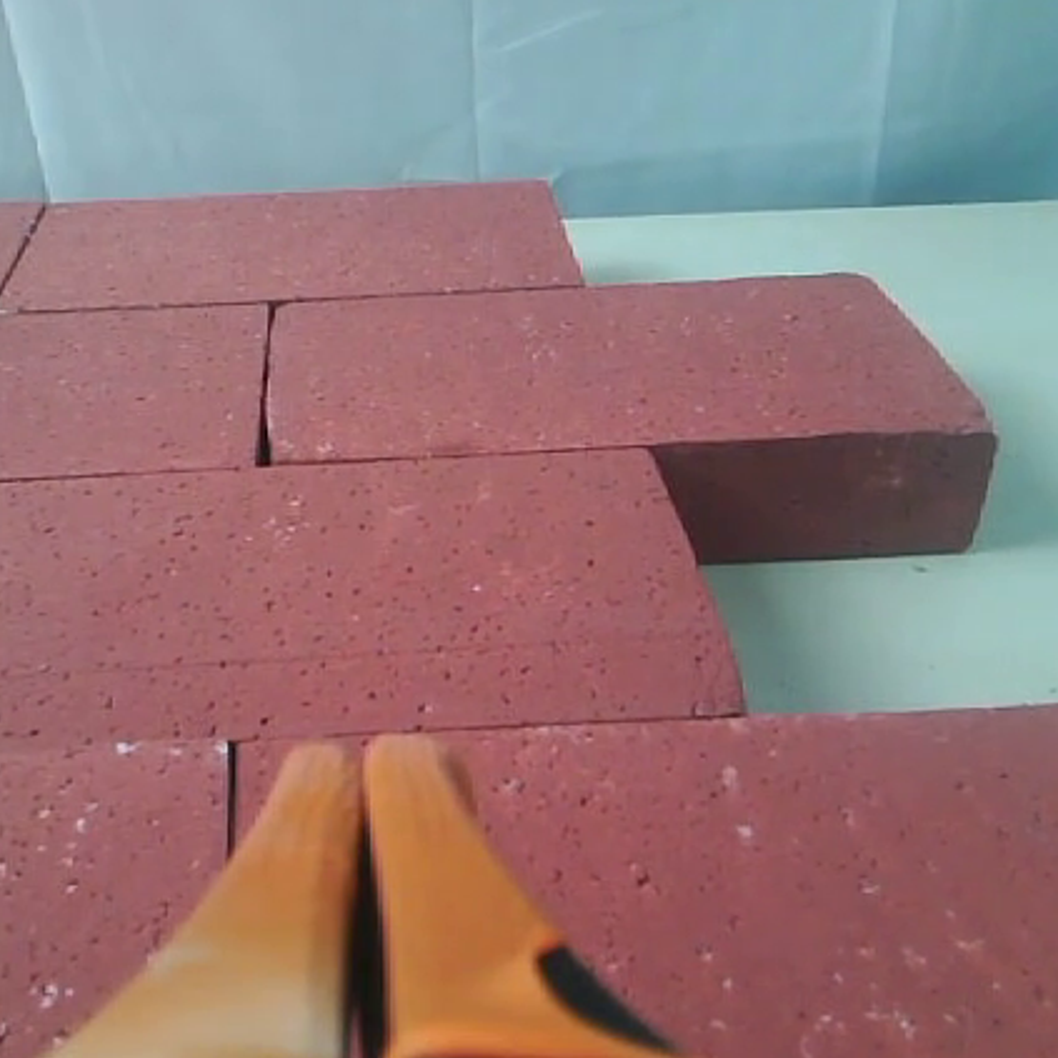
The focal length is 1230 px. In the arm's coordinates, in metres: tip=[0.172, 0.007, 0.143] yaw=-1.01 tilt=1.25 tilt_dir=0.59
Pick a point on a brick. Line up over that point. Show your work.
Brick: pixel (754, 886)
Spot straight below the gripper: below the image
Gap right in the image ≈ 0.072 m
Gap up in the image ≈ 0.075 m
Image right, in the arm's axes = (cos(yaw), sin(yaw)) = (cos(-1.01), sin(-1.01)) = (0.532, -0.847)
Image up, in the arm's axes = (-sin(yaw), cos(yaw)) = (0.847, 0.532)
Move = gap right × image right + gap up × image up = 0.072 × (0.532, -0.847) + 0.075 × (0.847, 0.532) = (0.102, -0.021) m
Target = tip + move = (0.172, 0.007) + (0.102, -0.021) = (0.274, -0.014) m
Distance to move = √(0.102² + (-0.021)²) = 0.104 m
Lined up already (within 0.02 m)? 0.104 ≥ 0.02, so no
